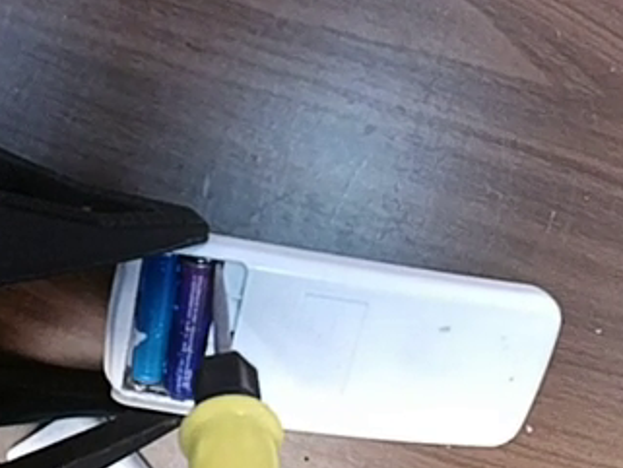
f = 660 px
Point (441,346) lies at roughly 19.2 cm from the camera.
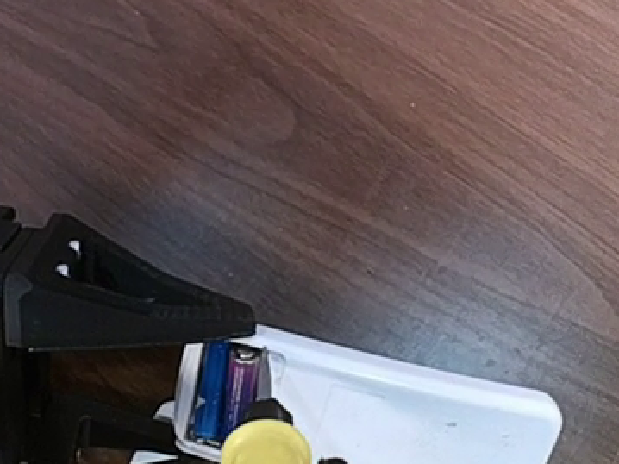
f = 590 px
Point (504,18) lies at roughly 27.5 cm from the camera.
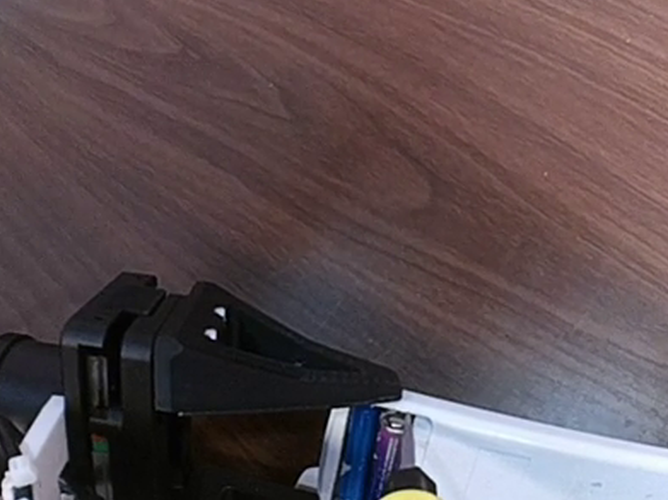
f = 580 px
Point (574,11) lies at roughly 29.2 cm from the camera.
